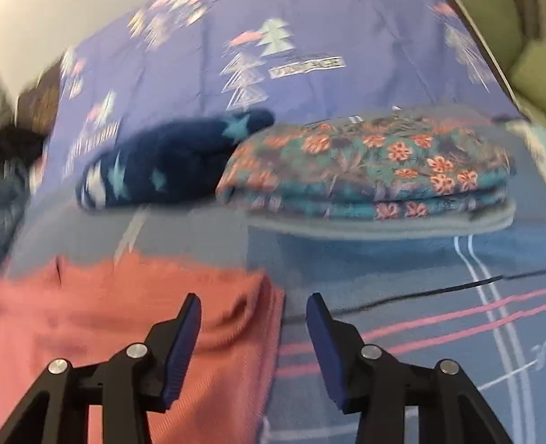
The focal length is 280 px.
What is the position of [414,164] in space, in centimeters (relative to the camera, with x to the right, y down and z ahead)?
(9.1, -3.7, 15.7)

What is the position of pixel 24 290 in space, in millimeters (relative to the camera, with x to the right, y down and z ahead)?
(-282, 77, 210)

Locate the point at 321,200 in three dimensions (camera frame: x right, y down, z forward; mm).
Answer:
(27, -12, 151)

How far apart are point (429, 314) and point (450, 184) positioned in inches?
3.10

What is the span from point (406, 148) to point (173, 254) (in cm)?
19.5

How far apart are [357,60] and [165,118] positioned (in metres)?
0.447

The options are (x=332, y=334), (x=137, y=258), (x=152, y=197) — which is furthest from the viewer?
(x=152, y=197)

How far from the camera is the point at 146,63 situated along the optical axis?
67.9 centimetres

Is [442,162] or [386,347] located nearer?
[386,347]

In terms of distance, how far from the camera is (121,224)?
0.275 m

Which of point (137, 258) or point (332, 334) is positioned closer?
point (332, 334)

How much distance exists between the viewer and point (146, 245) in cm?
23.2

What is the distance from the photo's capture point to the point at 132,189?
279 millimetres

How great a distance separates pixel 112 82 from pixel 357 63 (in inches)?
30.24

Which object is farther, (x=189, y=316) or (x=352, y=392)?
(x=189, y=316)

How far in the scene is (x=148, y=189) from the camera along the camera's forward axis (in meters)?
0.265

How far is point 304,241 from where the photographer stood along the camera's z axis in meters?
0.191

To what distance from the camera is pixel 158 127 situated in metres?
0.255

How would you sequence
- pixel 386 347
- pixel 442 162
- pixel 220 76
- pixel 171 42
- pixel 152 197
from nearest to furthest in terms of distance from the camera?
pixel 386 347
pixel 442 162
pixel 152 197
pixel 220 76
pixel 171 42

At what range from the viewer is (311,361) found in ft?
0.444

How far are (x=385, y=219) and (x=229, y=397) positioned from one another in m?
0.131

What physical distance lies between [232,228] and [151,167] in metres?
0.113

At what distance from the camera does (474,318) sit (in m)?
0.129
